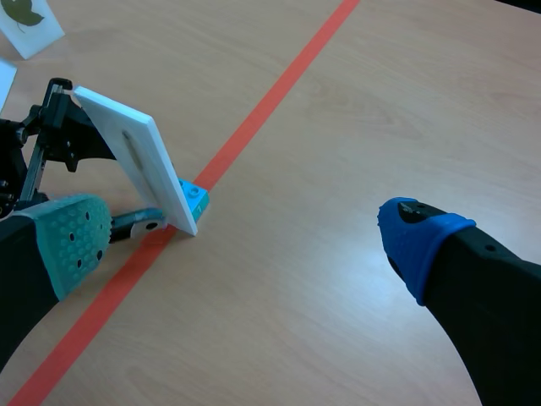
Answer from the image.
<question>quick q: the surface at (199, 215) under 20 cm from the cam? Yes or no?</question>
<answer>no</answer>
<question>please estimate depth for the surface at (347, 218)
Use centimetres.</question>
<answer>30.9 cm</answer>
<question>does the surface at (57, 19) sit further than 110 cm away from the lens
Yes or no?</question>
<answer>no</answer>
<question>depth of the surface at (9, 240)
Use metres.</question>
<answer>0.072 m</answer>
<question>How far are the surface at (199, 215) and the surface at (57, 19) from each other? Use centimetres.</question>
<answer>37.2 cm</answer>
